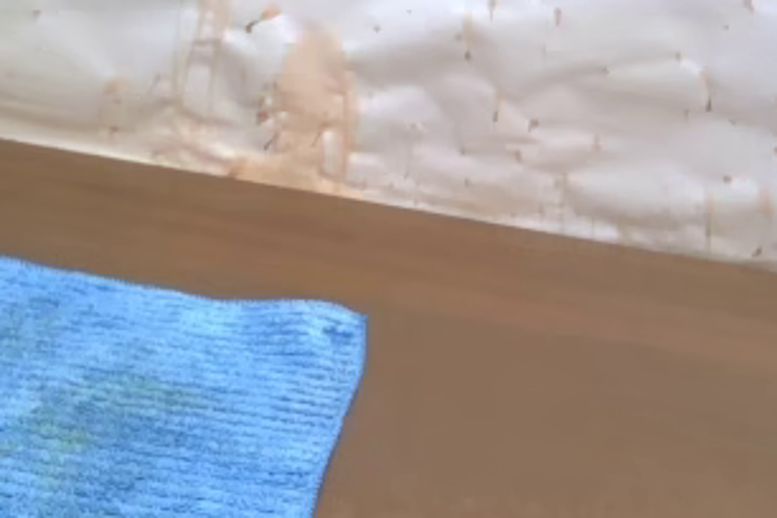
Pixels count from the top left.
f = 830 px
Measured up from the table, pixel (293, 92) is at 3 inches.
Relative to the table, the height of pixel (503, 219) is 0 inches.
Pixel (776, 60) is 6 inches above the table.
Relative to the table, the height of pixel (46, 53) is 3 inches.
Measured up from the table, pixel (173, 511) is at 0 inches.
